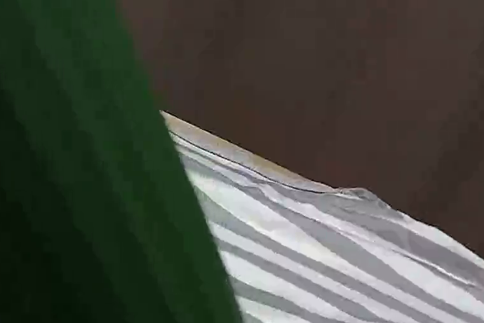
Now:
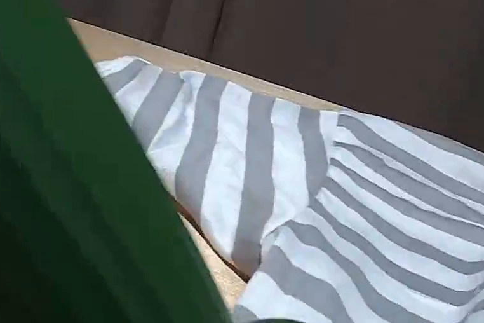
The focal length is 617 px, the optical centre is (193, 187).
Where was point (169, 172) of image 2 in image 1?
out of view
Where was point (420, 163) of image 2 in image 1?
out of view
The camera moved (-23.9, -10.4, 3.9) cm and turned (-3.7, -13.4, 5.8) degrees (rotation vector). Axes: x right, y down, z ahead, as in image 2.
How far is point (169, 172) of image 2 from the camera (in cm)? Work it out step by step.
Match in image 1: out of view, so can't triangulate
Estimated depth ≈ 27.3 cm
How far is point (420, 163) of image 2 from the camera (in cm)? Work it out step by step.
Match in image 1: out of view, so can't triangulate
Estimated depth ≈ 35.6 cm
